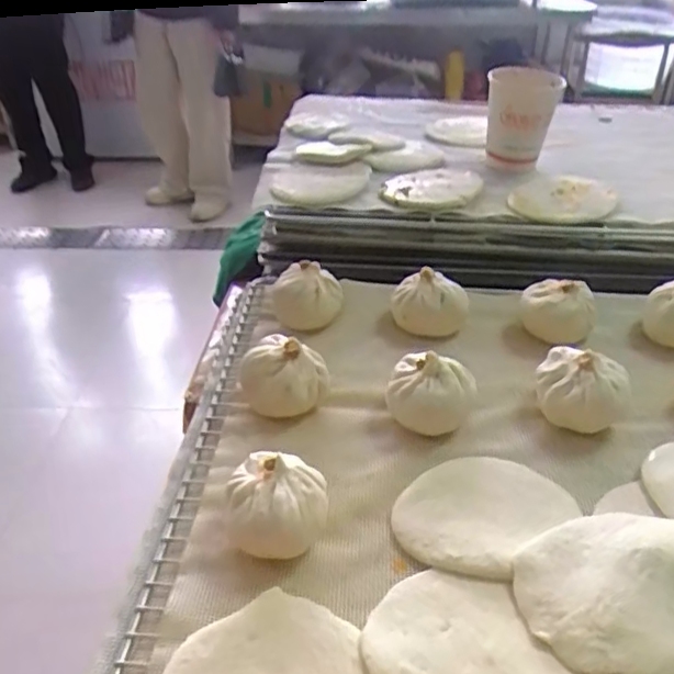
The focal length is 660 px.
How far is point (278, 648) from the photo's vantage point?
0.990 ft

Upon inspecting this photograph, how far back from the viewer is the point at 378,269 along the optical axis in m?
0.633

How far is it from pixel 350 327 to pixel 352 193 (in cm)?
16.8

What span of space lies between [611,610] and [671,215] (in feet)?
1.446

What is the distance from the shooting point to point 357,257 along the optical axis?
62.7 centimetres

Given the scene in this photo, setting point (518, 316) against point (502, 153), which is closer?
point (518, 316)

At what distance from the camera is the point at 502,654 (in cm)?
30.0

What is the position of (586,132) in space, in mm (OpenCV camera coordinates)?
(310, -254, 823)

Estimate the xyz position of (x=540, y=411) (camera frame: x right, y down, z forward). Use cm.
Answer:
(13.9, 5.1, 45.2)

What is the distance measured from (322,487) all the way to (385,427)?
95 millimetres

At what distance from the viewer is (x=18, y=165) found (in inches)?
100.53

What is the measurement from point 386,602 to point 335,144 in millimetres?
554

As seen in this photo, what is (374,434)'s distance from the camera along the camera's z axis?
0.434m

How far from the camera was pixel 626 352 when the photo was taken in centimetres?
51.7

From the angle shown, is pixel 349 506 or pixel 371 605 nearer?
pixel 371 605

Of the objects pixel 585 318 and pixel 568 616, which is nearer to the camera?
pixel 568 616

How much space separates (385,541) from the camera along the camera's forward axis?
1.188 feet

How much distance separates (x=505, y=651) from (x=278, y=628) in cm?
10.5

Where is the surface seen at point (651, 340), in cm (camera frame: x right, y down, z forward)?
(24.8, 0.3, 52.3)

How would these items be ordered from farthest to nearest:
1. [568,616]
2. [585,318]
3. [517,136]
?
[517,136], [585,318], [568,616]

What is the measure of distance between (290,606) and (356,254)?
14.59 inches

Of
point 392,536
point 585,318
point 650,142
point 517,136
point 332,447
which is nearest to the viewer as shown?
point 392,536

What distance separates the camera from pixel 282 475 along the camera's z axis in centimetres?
34.4
